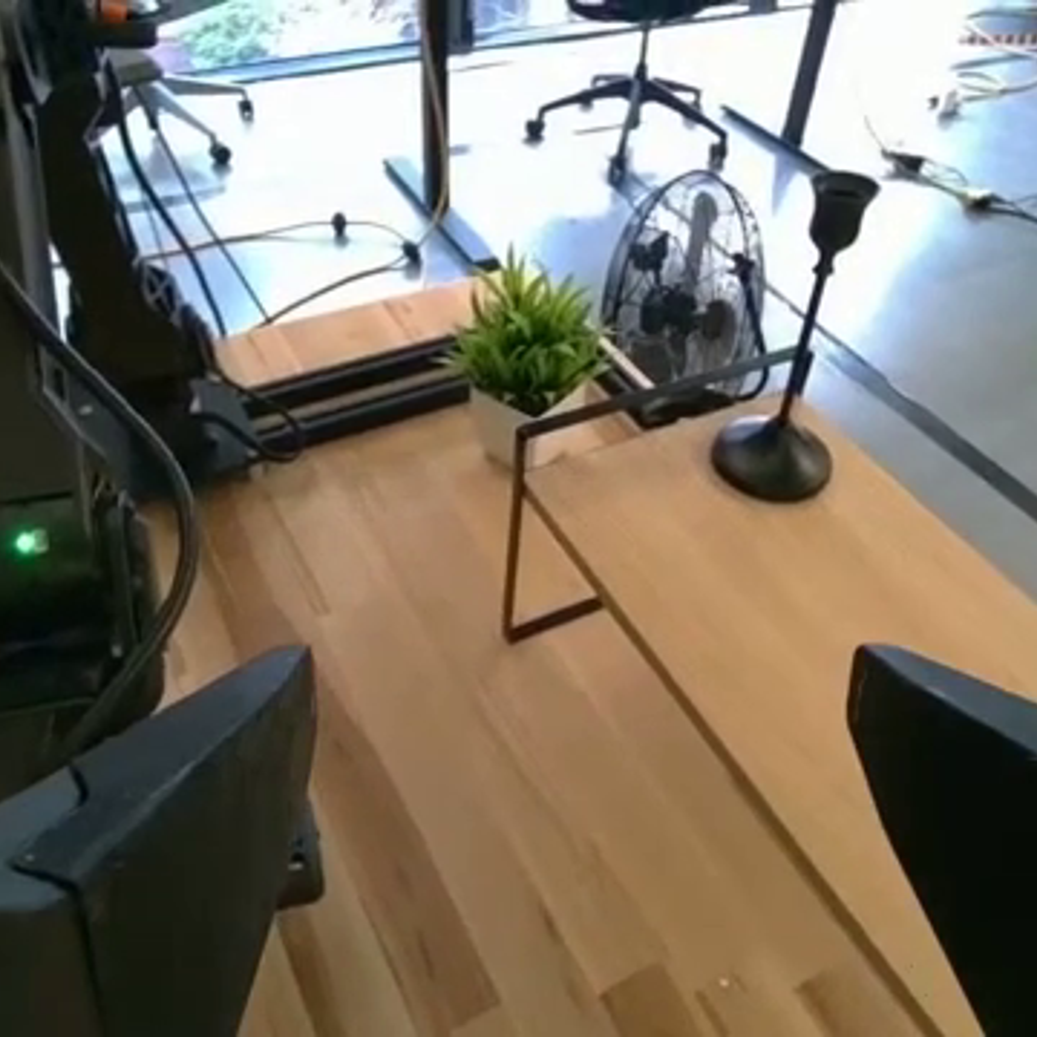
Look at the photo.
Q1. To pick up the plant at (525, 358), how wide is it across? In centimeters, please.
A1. 10.3 cm

